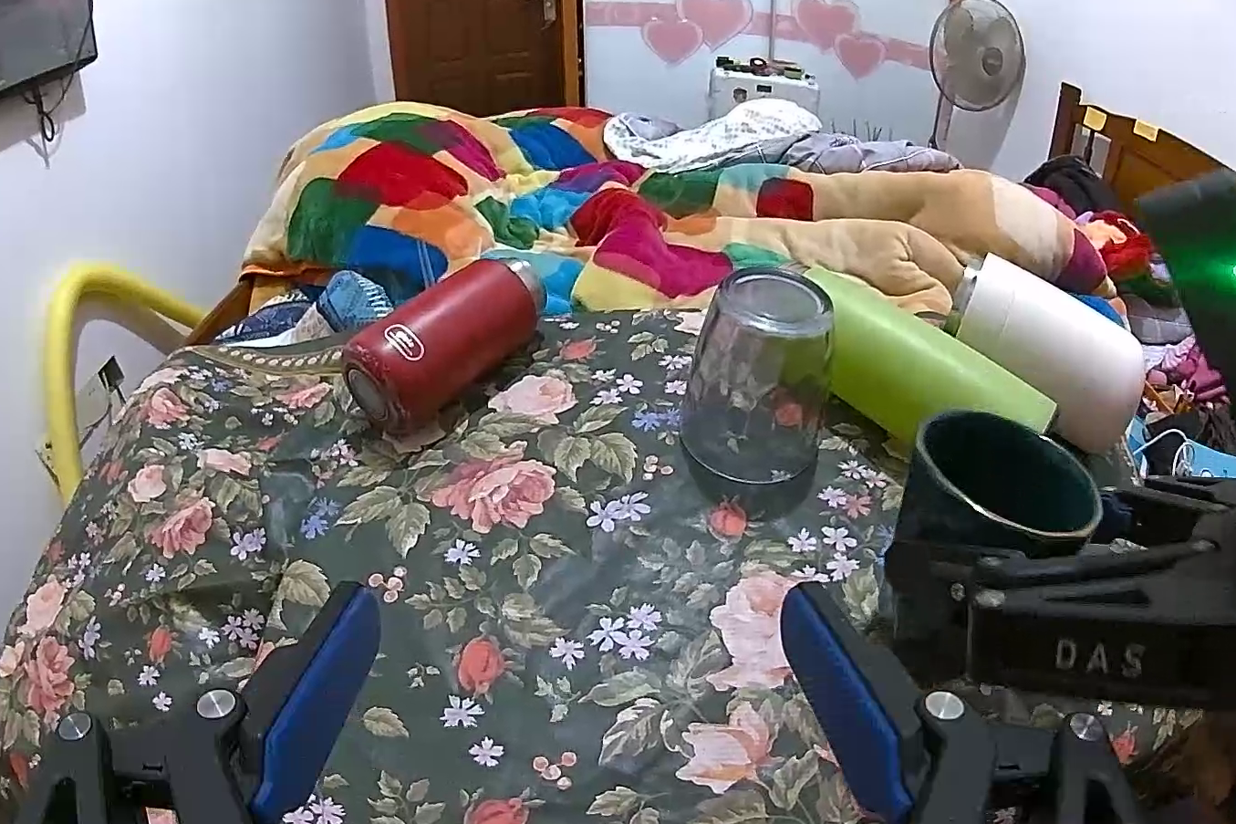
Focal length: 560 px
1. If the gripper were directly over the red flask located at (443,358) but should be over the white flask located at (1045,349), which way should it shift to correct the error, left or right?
right
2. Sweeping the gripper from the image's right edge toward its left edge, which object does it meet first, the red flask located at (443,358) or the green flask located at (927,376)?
the green flask
